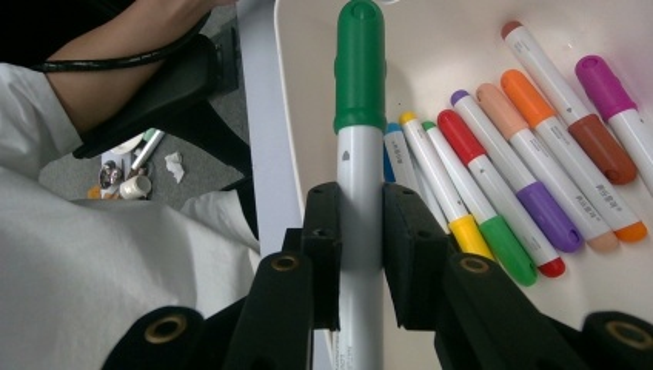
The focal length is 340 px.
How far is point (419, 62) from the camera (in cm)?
27.0
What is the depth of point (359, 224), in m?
0.091
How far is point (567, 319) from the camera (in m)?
0.205
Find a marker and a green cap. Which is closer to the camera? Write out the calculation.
Marker: at (589, 130), depth: about 20.7 cm
Green cap: at (364, 100), depth: about 9.6 cm
Compare the depths: 9.6 < 20.7
Closer to the camera: green cap
